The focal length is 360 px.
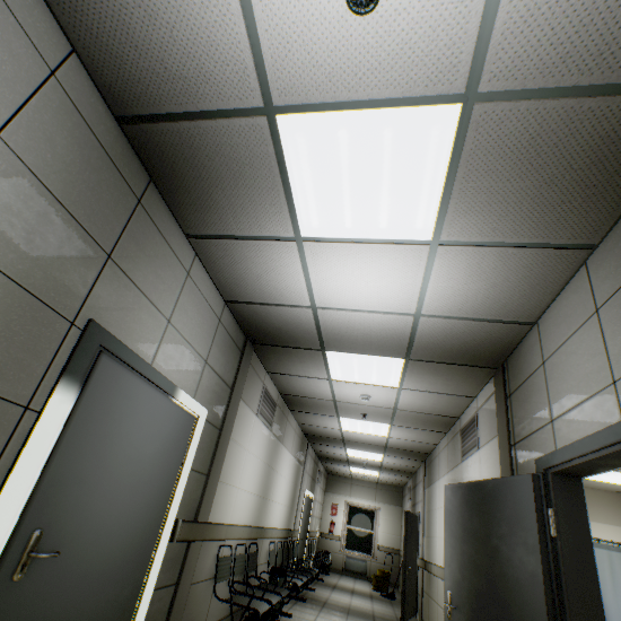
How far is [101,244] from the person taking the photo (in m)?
2.14

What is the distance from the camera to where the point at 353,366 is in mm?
4786

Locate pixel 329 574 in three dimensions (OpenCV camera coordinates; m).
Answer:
(0.61, 8.93, 11.92)

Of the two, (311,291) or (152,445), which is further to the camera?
(311,291)

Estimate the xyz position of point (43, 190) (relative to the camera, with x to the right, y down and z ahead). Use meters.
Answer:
(-1.34, -0.60, 1.76)

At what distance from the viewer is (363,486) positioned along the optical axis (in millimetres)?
14391

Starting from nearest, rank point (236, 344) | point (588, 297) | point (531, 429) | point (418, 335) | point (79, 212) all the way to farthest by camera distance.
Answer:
point (79, 212)
point (588, 297)
point (531, 429)
point (418, 335)
point (236, 344)

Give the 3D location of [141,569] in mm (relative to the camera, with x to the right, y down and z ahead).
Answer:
(-1335, 2049, 2702)

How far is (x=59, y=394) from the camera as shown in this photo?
1.87 metres

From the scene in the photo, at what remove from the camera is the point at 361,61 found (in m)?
1.74

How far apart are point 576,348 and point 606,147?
1.33 metres

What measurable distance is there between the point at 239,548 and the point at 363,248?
4.61 meters

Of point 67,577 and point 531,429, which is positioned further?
point 531,429

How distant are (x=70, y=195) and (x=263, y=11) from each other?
52.1 inches

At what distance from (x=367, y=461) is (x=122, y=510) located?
30.1ft

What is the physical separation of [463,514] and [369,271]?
2.60 metres

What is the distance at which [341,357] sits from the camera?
4.61 meters

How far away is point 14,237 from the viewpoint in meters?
1.62

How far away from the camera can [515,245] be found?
258cm

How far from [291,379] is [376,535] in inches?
435

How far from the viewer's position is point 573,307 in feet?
8.88

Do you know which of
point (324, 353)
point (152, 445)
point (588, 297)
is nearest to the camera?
point (588, 297)

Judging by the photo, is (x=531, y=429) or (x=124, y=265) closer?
(x=124, y=265)
